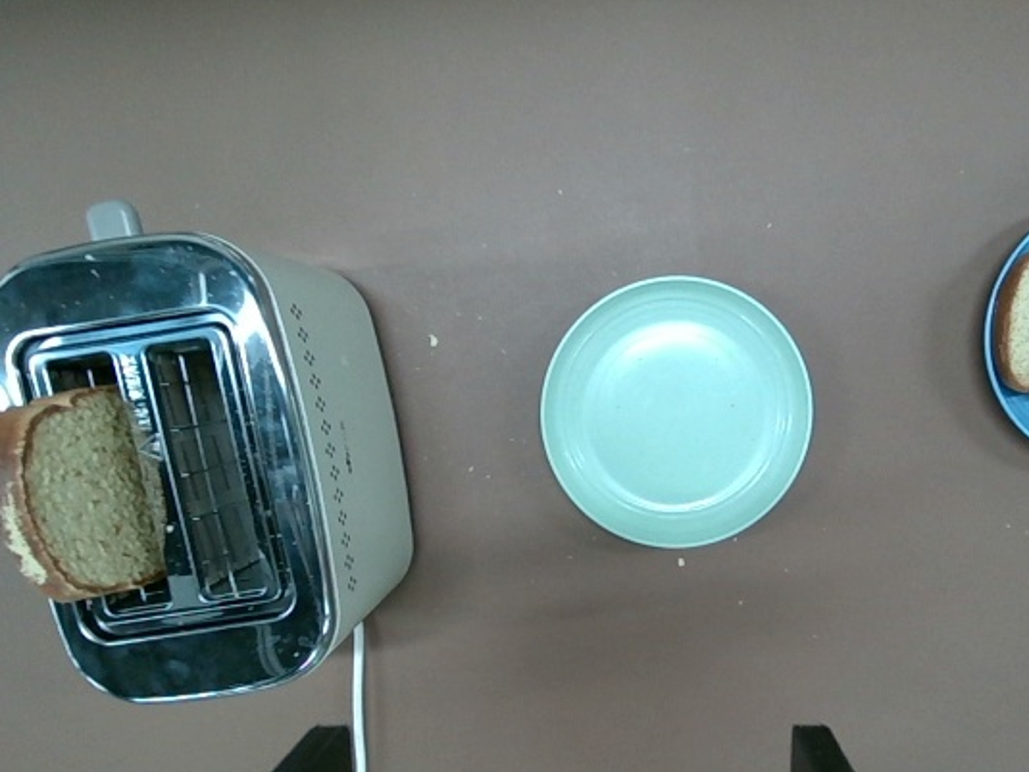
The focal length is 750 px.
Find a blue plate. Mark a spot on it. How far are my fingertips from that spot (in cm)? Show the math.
Where the fingertips would meet: at (575, 740), depth ≈ 16.4 cm
Blue plate: at (677, 391), depth ≈ 56.0 cm
Ahead = object depth - fingertip depth = 56.0 - 16.4 = 39.6 cm
Right of the fingertips ≈ 5.2 cm
Down from the fingertips ≈ -11.2 cm
Straight-line distance = √(ahead² + right² + down²) = √(39.6² + 5.2² + (-11.2)²) = 41.5 cm
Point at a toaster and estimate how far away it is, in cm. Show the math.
Position in the image: (241, 355)
Opposite edges: (156, 236), (264, 687)
Apparent size = √((264 - 156)² + (687 - 236)²) = 464 px
Real size ≈ 24.4 cm
Depth = focal length · real size / apparent size = 750 · 24.4 / 464 = 39.4 cm
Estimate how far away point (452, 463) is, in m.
0.573
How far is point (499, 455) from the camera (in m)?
0.572
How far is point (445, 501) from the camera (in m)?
0.577
